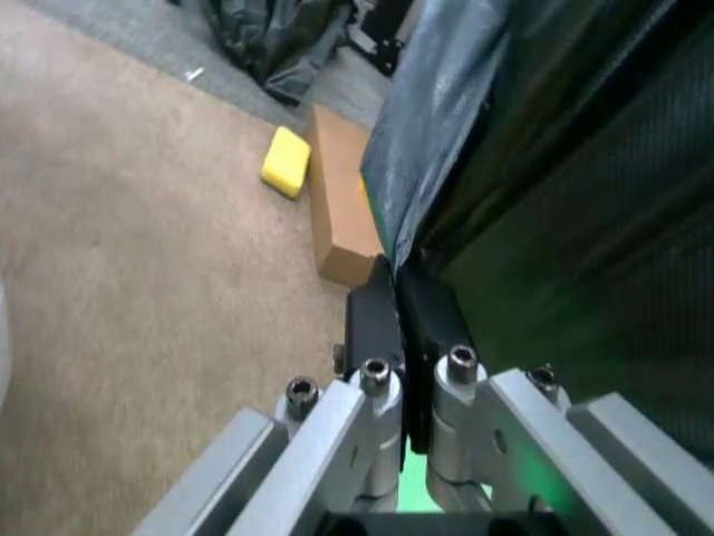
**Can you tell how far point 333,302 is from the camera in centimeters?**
56.5

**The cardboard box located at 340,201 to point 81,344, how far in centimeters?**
38.3

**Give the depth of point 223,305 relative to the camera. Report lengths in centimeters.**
44.7

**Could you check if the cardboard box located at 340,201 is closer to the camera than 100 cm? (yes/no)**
Yes

